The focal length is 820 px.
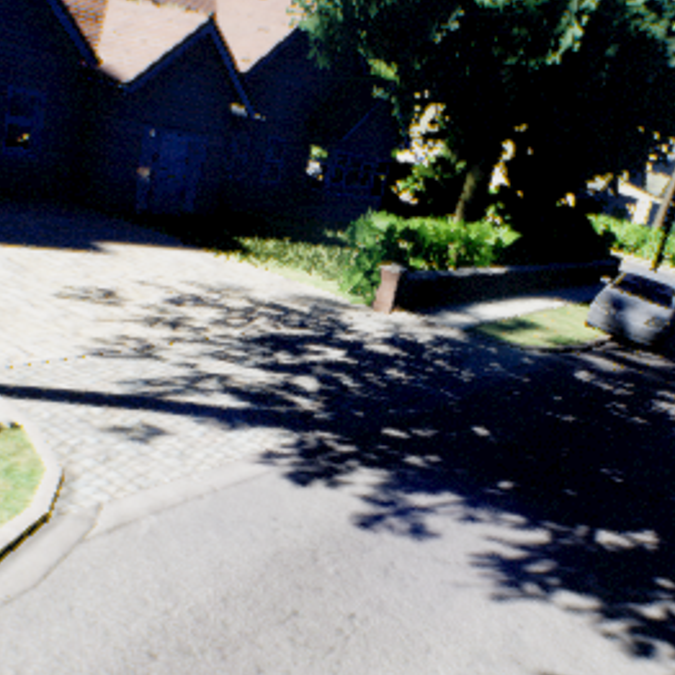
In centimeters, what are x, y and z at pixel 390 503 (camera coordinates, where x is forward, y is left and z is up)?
(830, -55, -171)

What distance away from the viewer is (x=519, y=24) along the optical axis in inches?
850

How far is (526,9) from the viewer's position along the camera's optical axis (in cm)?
2093

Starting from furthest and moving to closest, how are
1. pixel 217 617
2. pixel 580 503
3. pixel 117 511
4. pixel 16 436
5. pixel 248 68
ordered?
pixel 248 68, pixel 580 503, pixel 16 436, pixel 117 511, pixel 217 617

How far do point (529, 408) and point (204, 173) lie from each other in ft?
49.1

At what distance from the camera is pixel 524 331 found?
18369 mm

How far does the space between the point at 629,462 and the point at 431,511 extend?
4.29 m

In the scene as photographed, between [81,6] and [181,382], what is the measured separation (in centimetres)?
1607

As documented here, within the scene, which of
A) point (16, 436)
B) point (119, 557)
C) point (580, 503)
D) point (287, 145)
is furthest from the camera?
point (287, 145)

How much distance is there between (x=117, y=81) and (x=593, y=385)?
44.5 feet

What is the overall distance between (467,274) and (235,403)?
37.0ft

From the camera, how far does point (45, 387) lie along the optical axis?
30.5 ft

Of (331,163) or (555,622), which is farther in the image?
(331,163)

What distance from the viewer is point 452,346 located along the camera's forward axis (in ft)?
51.1

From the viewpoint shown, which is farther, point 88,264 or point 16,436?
point 88,264

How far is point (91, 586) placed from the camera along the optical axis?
5.91m

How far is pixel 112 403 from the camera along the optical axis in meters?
9.22

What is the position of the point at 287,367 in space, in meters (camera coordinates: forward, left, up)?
(11.95, 0.71, -0.46)

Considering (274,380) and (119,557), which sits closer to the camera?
(119,557)

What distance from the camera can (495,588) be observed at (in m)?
7.05

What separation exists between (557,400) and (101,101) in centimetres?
1457

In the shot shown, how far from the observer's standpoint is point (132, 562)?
631 centimetres

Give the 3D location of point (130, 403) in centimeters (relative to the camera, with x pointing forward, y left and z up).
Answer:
(933, 231, -76)
